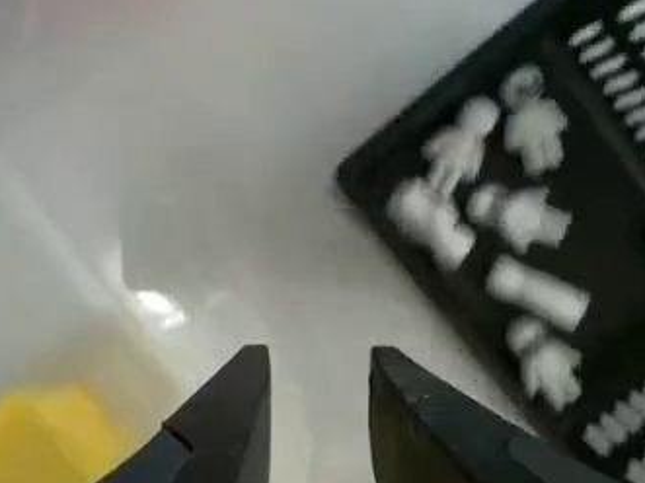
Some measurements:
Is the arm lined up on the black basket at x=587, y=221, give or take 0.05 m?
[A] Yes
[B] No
B
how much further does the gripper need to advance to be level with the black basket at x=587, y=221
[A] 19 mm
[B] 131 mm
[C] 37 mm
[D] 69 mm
B
